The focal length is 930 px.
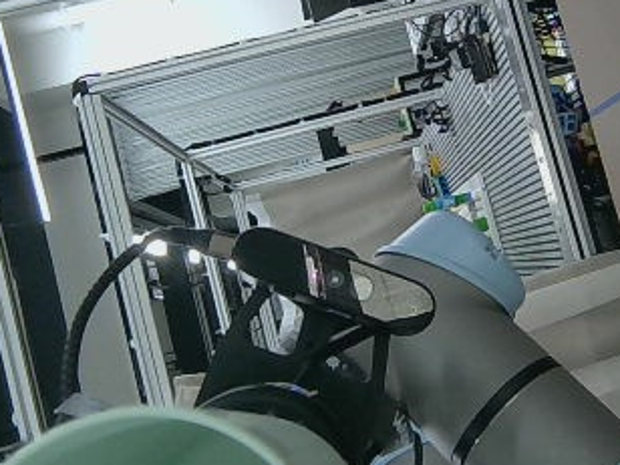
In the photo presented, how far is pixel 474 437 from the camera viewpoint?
1.457 ft

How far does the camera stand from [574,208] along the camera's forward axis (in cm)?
202.9

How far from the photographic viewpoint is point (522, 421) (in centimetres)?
43.5

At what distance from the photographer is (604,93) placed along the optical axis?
1295 millimetres

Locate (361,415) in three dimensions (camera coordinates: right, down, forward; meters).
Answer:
(0.022, 0.078, 0.401)

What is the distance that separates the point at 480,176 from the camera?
290.4 centimetres

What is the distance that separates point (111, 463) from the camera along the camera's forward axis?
0.769 ft

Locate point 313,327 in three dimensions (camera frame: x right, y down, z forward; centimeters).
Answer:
(0.2, 3.9, 39.4)

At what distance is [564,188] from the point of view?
2.028m

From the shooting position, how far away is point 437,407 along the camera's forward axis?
45.3cm

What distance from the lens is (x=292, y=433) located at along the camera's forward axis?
0.746 ft

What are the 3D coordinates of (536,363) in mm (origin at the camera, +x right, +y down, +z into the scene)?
(111, 64, 451)

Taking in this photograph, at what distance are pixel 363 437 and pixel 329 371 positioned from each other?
0.032 m
